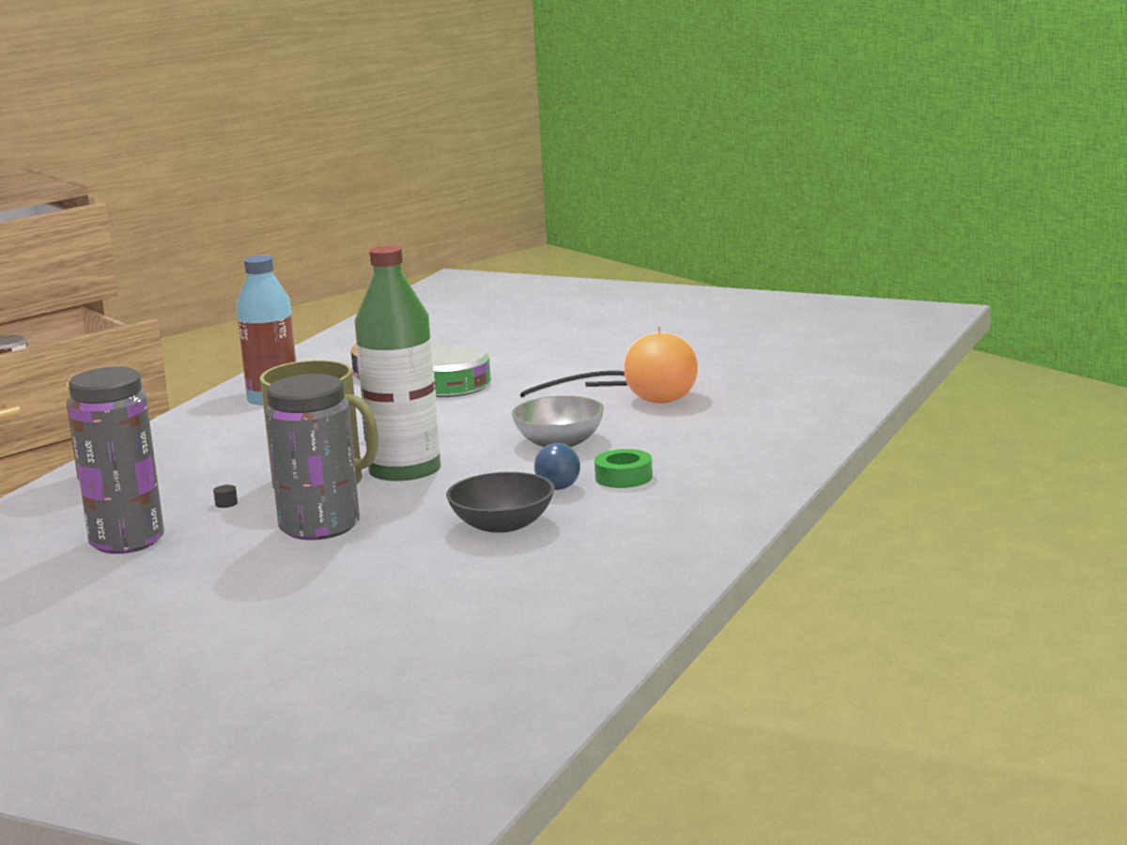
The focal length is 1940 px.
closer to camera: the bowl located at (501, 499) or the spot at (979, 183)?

the bowl located at (501, 499)

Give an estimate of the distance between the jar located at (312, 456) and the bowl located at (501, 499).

0.18 m

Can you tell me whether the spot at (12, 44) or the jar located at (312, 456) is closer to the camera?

the jar located at (312, 456)

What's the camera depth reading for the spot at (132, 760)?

1.34 m

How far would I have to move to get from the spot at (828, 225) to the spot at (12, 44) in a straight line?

2.14 m

